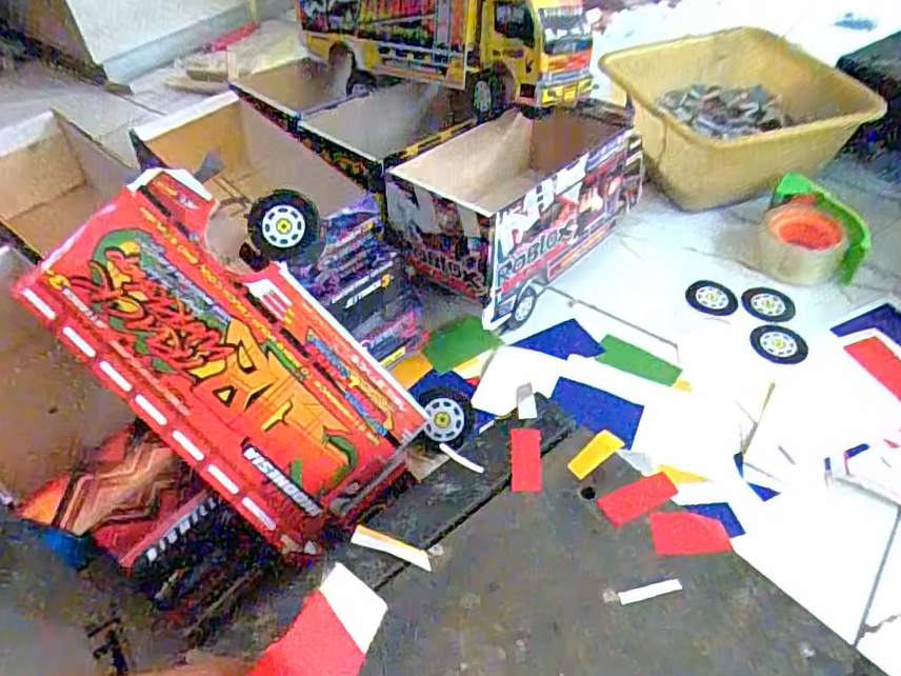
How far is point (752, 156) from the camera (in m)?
0.816
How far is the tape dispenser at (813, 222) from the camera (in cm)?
75.4
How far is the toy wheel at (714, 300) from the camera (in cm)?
74.5
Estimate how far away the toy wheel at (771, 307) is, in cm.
73.3
